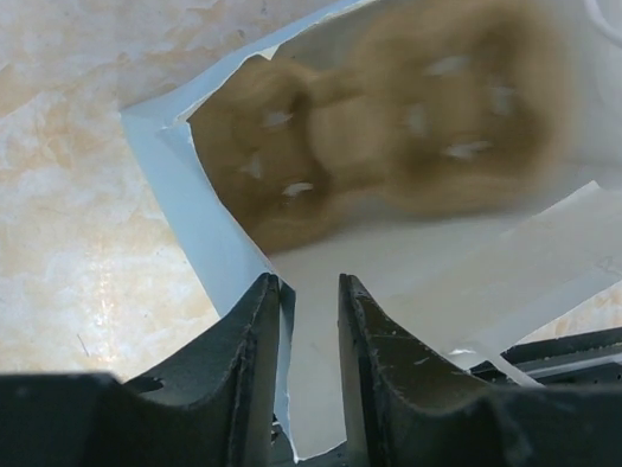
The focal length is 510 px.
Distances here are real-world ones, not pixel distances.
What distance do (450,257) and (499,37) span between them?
0.418 ft

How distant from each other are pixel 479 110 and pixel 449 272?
0.12m

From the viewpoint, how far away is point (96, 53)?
34.4 centimetres

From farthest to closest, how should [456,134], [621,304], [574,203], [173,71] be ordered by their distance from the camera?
[621,304]
[173,71]
[456,134]
[574,203]

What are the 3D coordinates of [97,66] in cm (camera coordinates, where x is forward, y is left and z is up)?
(34.7, 14.6, 11.4)

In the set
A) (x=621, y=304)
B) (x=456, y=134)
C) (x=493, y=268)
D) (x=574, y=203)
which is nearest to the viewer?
(x=493, y=268)

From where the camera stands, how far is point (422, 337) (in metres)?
0.19

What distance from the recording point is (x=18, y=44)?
32.6 cm

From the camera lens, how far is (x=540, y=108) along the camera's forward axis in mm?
267

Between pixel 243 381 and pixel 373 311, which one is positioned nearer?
pixel 243 381

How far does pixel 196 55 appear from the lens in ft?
1.21

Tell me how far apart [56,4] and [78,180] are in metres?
0.12

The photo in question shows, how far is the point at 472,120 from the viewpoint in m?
0.29

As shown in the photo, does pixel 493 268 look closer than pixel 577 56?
Yes

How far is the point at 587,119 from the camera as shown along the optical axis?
9.89 inches

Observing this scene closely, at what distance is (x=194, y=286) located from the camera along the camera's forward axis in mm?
405

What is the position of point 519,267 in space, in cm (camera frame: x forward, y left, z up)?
(20.8, -8.5, -1.4)

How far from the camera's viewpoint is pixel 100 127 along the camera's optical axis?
35.5 cm

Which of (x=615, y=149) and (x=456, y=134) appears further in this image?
(x=456, y=134)

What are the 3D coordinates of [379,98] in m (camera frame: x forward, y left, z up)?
(0.297, -0.040, 0.078)

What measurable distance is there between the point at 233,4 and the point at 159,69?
0.07m

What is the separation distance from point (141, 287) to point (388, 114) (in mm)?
226
